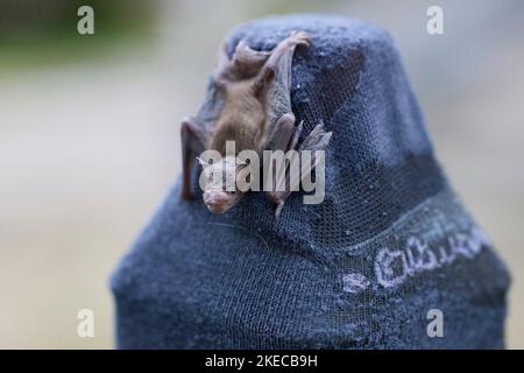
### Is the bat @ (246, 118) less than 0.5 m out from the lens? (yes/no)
yes

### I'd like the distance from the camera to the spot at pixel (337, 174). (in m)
about 0.255 m

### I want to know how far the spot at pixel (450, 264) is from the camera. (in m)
about 0.275 m

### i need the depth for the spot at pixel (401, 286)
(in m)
about 0.259 m

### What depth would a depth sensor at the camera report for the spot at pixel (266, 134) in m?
about 0.250 m

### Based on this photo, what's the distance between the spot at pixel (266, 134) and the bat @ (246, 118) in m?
about 0.008 m

